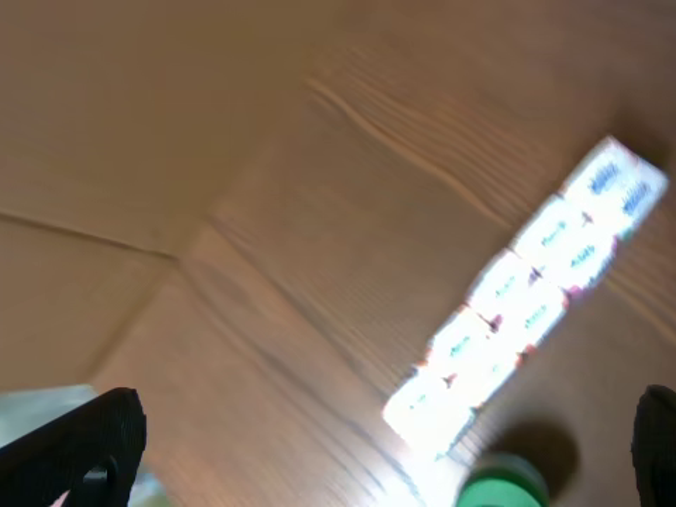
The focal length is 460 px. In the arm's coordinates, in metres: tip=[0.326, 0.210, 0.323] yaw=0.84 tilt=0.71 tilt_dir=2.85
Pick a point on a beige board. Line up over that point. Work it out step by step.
Beige board: pixel (19, 295)
Spot straight below the gripper: (469, 359)
Gap right in the picture ≈ -0.397 m
Gap up in the picture ≈ 0.050 m
Picture right, in the arm's axes = (cos(yaw), sin(yaw)) = (cos(0.84), sin(0.84)) = (0.667, 0.745)
Picture up, in the arm's axes = (-sin(yaw), cos(yaw)) = (-0.745, 0.667)
Move = gap right × picture right + gap up × picture up = -0.397 × (0.667, 0.745) + 0.050 × (-0.745, 0.667) = (-0.302, -0.262) m
New position = tip + move = (0.326, 0.210) + (-0.302, -0.262) = (0.024, -0.052) m
Distance to move = √((-0.302)² + (-0.262)²) = 0.400 m
Lined up before the move (within 0.02 m)? 0.400 ≥ 0.02, so no
